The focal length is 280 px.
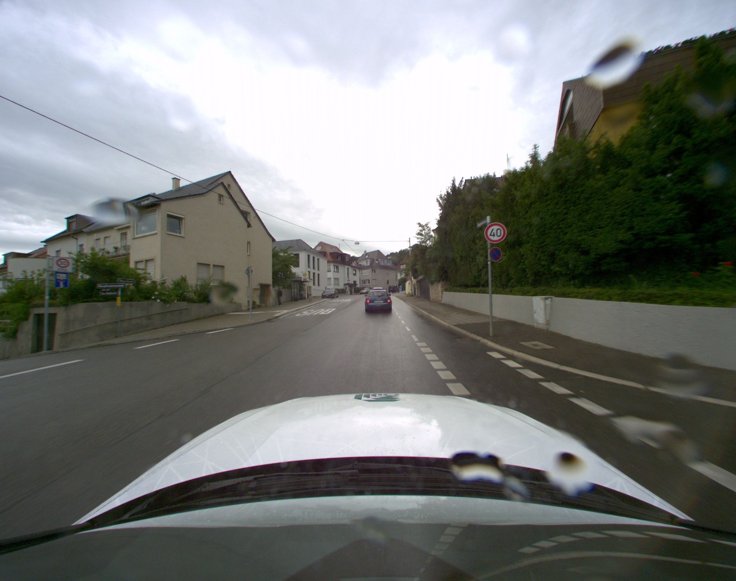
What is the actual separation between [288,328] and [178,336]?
4221 millimetres

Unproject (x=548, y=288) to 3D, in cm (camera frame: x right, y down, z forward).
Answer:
(572, -1, 899)

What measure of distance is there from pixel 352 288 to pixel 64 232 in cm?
4973

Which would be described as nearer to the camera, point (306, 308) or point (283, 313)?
point (283, 313)

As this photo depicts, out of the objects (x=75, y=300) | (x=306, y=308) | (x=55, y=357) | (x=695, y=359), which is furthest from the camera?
(x=306, y=308)

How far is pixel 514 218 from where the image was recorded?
10.3 meters

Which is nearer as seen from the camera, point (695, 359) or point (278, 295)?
point (695, 359)

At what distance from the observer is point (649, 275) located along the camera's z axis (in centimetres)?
687

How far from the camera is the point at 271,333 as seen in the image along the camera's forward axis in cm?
1000

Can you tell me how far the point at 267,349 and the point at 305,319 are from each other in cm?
752

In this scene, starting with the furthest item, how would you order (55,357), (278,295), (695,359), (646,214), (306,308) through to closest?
(278,295) → (306,308) → (55,357) → (646,214) → (695,359)

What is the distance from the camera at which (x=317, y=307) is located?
78.7 ft

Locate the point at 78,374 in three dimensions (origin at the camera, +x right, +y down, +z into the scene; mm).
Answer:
(-5975, 1707, 5584)

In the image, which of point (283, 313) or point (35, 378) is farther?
point (283, 313)

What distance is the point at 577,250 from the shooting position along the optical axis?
787 centimetres

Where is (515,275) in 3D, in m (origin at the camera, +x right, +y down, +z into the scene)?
(5.97, -0.54, 11.56)

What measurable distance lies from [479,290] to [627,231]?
884 cm

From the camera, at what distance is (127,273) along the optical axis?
13.9 m

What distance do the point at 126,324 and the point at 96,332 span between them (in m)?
1.12

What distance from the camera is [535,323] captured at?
8886mm

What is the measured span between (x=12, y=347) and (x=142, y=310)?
31.0ft

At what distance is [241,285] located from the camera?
22.0 metres

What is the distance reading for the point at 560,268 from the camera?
28.8ft
